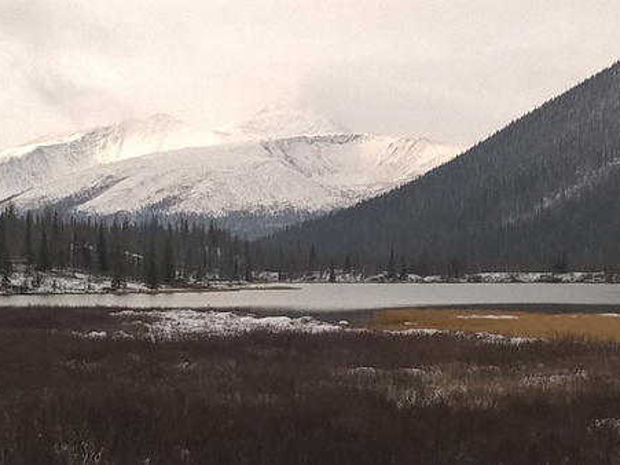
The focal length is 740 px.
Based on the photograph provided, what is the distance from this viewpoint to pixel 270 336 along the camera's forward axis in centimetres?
3718

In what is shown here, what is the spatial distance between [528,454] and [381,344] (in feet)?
77.0

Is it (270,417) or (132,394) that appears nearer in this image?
(270,417)

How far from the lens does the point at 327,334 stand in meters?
38.9

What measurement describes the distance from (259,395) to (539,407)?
6308 millimetres

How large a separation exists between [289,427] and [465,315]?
191ft

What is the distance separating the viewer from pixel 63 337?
117 ft

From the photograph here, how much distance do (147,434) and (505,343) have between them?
2603 centimetres

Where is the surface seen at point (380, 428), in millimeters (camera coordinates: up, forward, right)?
(-3374, 12631, 1208)

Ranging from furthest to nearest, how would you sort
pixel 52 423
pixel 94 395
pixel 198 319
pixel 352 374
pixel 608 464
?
pixel 198 319 > pixel 352 374 > pixel 94 395 > pixel 52 423 > pixel 608 464

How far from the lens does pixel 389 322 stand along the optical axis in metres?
64.2

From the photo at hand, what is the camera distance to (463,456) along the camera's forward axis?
1089 centimetres

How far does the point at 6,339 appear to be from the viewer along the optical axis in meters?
34.0

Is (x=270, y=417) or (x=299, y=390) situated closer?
(x=270, y=417)

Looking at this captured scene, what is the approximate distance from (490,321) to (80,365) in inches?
1715

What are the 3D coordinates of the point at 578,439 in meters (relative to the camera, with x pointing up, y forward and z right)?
(-3.46, 12.18, 4.48)

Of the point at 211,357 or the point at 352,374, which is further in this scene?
the point at 211,357

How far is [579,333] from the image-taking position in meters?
46.9

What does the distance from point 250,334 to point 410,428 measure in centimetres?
2538

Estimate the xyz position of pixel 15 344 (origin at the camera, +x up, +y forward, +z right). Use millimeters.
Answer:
(-4719, 31236, -12371)

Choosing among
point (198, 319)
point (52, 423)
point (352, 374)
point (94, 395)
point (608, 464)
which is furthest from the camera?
point (198, 319)

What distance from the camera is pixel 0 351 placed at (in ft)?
90.8

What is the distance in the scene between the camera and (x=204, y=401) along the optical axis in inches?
613
